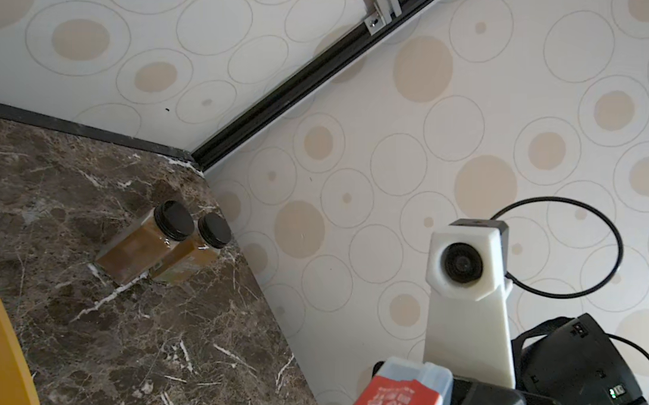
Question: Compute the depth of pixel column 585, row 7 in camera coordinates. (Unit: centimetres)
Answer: 63.8 centimetres

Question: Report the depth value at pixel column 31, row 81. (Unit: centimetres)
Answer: 52.9 centimetres

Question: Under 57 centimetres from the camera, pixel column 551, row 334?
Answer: yes

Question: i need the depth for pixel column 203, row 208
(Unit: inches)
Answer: 28.4 inches

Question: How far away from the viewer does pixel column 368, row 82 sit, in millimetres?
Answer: 757 millimetres

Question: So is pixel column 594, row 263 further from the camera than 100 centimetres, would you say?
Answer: no

